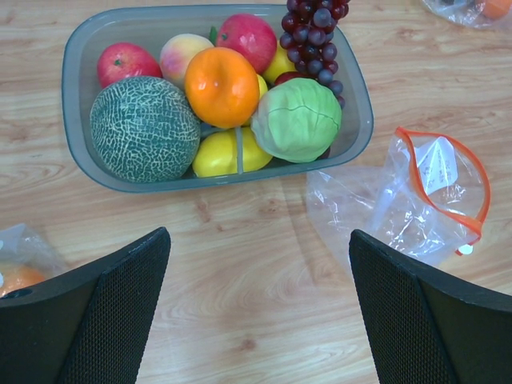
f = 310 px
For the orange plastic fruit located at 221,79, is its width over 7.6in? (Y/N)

N

